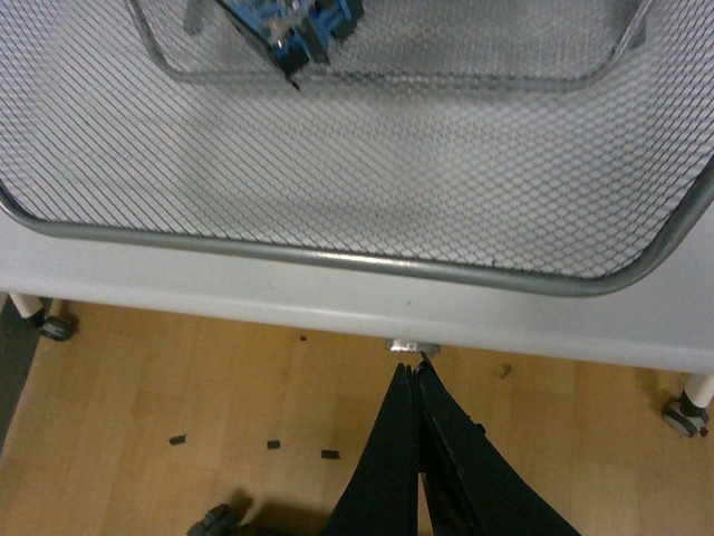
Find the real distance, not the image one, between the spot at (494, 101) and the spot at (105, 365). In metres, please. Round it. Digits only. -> 1.07
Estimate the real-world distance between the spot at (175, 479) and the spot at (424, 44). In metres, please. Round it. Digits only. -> 0.99
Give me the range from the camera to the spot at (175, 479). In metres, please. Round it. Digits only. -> 0.94
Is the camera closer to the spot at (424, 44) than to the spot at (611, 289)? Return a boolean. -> False
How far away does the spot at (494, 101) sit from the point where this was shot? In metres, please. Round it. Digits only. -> 0.24
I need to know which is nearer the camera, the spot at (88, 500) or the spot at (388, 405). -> spot at (388, 405)
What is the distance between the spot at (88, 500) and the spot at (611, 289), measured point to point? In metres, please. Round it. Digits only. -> 1.17
